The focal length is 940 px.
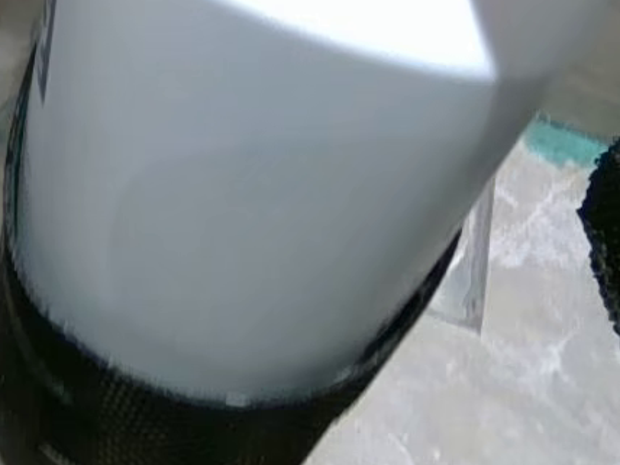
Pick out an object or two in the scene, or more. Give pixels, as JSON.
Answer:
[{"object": "white bottle", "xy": [274, 55]}]

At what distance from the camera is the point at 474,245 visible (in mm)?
416

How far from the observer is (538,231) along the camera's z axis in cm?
42.4

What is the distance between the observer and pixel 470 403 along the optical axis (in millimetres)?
360

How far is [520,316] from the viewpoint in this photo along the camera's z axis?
1.289ft

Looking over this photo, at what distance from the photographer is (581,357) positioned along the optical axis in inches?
15.33
